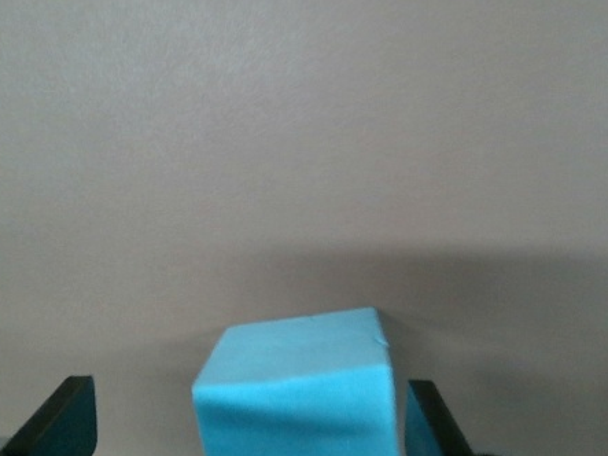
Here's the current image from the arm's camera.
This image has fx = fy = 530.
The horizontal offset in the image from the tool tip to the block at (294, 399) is 1.2 centimeters to the right.
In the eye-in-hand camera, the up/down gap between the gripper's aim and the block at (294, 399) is 0.4 centimeters down.
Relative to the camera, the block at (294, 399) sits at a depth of 16.8 centimeters.
